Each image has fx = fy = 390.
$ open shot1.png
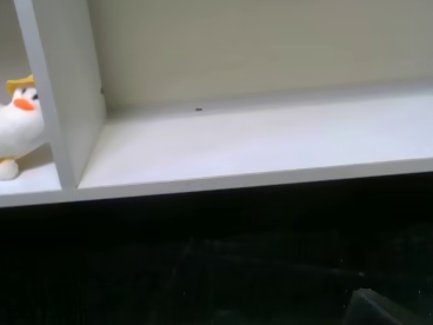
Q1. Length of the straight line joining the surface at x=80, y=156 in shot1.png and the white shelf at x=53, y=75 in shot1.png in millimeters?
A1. About 75 mm.

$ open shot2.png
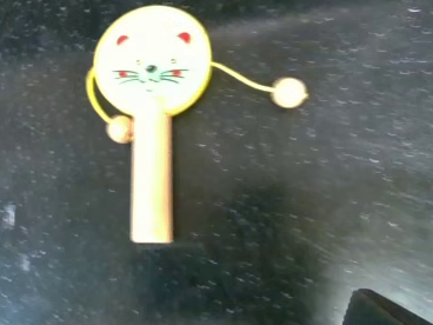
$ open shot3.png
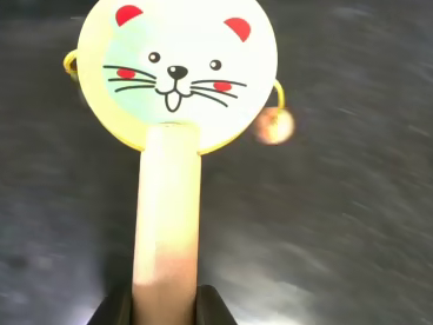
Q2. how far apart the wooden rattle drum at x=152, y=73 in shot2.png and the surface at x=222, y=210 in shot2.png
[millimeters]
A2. About 64 mm.

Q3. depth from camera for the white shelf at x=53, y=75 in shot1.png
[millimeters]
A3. About 267 mm.

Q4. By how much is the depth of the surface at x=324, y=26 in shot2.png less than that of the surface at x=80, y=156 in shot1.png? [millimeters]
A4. 148 mm.

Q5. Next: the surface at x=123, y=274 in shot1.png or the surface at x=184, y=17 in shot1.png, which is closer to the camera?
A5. The surface at x=123, y=274 in shot1.png.

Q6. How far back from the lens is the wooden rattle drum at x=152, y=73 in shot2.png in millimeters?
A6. About 160 mm.

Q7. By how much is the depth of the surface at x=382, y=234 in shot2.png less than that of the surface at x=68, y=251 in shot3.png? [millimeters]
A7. 32 mm.

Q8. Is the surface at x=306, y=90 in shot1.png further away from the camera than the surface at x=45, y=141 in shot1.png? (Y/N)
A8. Y.

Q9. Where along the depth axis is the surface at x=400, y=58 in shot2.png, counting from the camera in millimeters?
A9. About 164 mm.

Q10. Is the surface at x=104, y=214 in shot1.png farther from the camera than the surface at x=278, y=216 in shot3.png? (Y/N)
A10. Y.

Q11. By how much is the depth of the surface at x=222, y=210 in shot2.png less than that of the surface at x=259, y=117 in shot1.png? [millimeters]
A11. 258 mm.

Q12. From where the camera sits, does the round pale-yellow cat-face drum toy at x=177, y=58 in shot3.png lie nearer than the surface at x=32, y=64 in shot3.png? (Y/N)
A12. Y.

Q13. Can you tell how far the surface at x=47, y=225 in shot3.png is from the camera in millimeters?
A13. About 187 mm.

